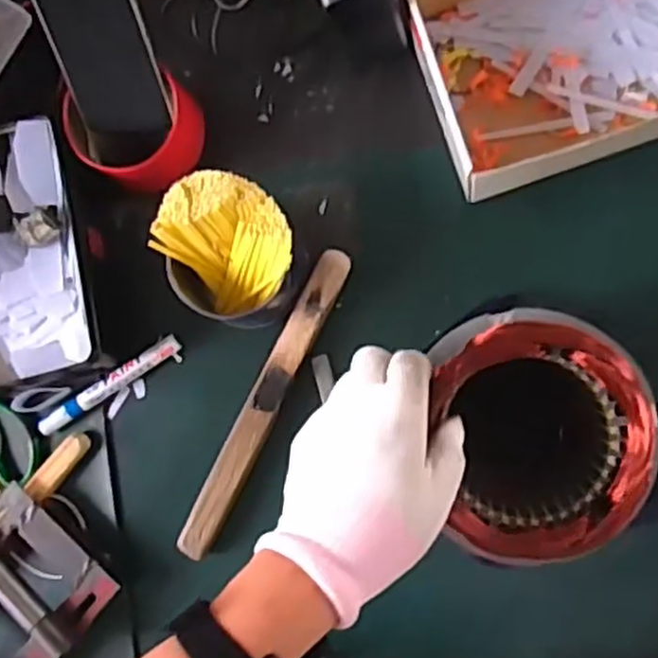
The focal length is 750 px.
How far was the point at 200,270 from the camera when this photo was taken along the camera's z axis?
60.4 cm

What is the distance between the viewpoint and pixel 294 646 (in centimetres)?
37.8

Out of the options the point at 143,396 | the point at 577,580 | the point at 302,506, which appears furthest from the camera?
the point at 143,396

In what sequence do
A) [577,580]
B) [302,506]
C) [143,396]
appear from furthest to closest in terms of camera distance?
[143,396] → [577,580] → [302,506]

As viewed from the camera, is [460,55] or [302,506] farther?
[460,55]

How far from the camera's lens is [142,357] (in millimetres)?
646

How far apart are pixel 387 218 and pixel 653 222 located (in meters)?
0.211

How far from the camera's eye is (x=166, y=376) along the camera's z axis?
0.660 m

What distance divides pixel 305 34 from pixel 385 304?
24.8cm

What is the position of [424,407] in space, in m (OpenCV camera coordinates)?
(0.053, 0.044, 0.412)

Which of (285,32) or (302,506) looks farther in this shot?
(285,32)

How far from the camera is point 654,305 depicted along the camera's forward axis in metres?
0.592

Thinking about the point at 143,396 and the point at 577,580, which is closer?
the point at 577,580

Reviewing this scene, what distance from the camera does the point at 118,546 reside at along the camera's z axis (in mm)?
648

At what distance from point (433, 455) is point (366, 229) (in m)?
0.263

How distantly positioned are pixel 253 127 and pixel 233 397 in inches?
9.50

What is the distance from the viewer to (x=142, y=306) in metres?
0.694

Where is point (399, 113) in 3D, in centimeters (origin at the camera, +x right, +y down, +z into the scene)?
(5.9, -18.2, 63.0)

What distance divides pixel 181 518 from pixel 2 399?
0.199 m

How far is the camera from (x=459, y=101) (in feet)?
2.055

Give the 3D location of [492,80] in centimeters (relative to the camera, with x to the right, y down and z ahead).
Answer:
(13.6, -20.5, 61.7)

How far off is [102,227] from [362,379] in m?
0.339

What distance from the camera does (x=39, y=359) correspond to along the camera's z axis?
2.042ft
